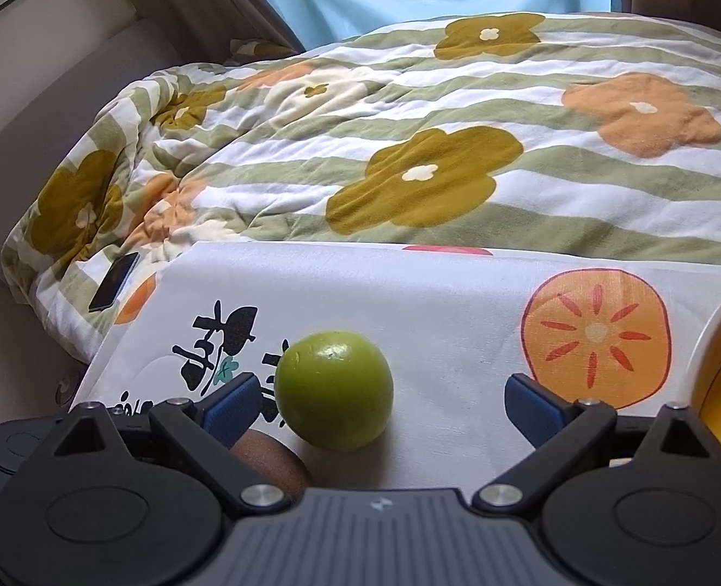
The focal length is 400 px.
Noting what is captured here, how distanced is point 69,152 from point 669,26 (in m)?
1.482

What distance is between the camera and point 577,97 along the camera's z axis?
0.577 meters

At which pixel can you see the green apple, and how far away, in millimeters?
(335,389), 168 millimeters

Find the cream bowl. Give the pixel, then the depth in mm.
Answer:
[712,339], 122 mm

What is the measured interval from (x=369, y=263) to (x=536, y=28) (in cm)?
88.3

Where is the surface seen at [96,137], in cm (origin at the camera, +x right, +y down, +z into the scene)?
(-62.7, -35.7, 75.6)

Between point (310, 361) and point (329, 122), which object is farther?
point (329, 122)

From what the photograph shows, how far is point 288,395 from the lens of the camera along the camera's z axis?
17.5cm

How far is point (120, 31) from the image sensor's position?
3.776ft

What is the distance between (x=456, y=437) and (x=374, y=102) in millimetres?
780

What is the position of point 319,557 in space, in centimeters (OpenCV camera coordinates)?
(-0.6, 3.5, 4.6)

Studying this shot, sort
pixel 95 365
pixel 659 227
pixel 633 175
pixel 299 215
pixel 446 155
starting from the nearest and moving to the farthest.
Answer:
pixel 95 365 < pixel 659 227 < pixel 633 175 < pixel 446 155 < pixel 299 215

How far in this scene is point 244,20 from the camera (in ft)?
4.246

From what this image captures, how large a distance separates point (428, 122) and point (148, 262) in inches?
23.78

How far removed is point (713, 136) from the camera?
0.429 m

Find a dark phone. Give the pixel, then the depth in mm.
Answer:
(114,282), 729 mm

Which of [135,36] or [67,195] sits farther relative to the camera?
[135,36]

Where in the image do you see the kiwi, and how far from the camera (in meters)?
[271, 459], 0.167 meters

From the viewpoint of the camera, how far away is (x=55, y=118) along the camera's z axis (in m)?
0.914

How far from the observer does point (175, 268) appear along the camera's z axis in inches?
13.33

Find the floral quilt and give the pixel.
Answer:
(429, 127)

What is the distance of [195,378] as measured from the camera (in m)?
0.256
